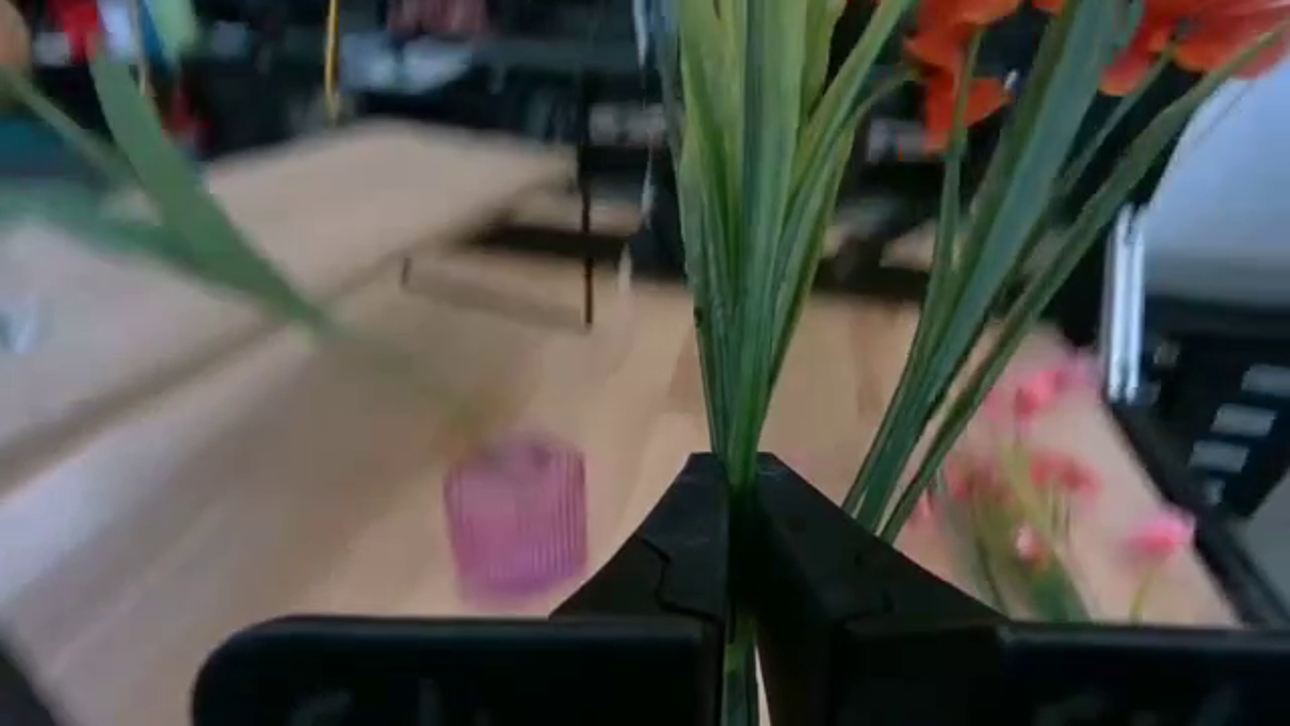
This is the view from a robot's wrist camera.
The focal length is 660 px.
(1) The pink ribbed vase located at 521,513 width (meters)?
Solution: roughly 0.065 m
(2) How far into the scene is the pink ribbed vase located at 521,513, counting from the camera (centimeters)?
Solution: Close to 29.8 cm.
